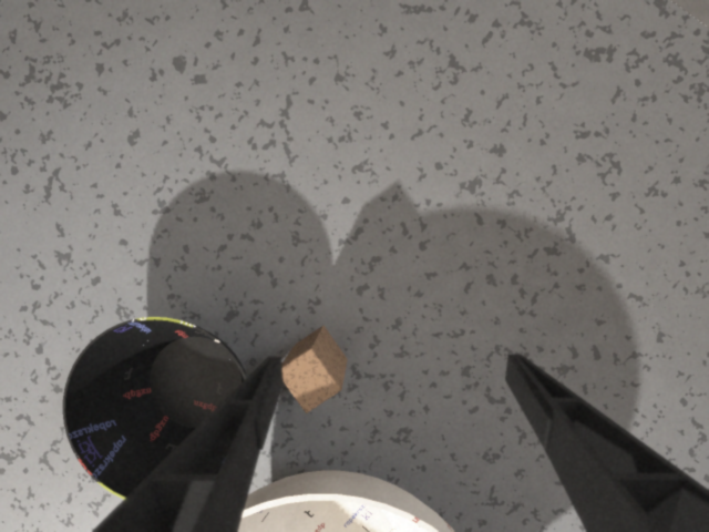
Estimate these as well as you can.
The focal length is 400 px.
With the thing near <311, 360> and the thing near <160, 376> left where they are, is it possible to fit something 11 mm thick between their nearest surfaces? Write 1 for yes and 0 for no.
1

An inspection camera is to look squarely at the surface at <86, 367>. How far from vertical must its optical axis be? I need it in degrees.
71

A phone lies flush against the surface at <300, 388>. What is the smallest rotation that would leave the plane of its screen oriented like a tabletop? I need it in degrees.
0

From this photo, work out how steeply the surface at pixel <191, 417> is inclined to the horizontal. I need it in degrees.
0

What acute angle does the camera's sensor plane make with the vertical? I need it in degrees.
86

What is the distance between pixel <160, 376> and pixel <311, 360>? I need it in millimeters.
155

